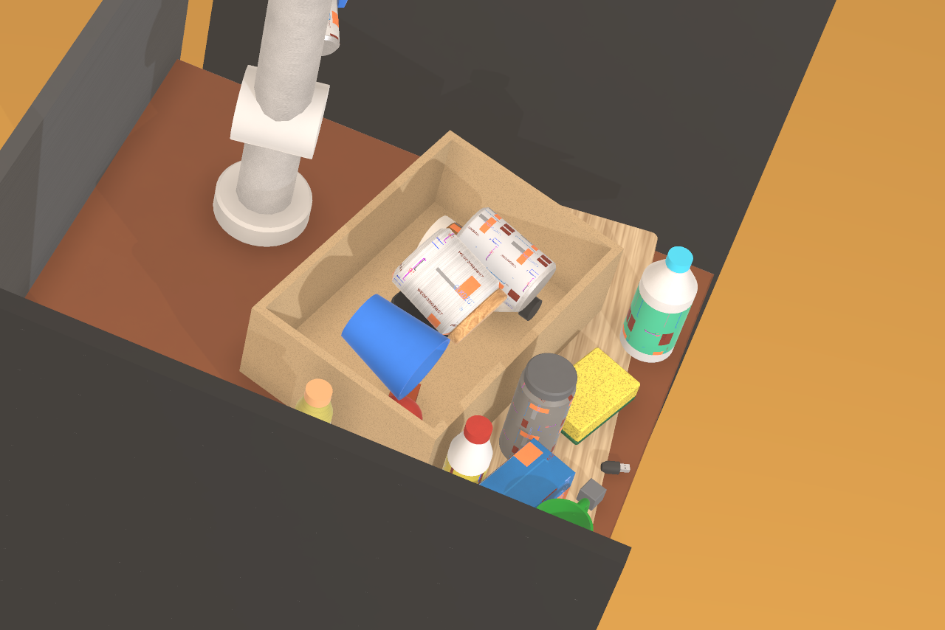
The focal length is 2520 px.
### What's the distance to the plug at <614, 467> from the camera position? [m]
2.92 m.

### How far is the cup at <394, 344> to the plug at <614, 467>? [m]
0.31 m.

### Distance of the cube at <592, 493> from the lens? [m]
2.88 m.

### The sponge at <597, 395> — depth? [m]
2.95 m.

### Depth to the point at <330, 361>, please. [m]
2.80 m.

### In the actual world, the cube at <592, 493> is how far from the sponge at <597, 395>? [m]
0.13 m.

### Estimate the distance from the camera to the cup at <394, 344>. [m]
2.81 m.

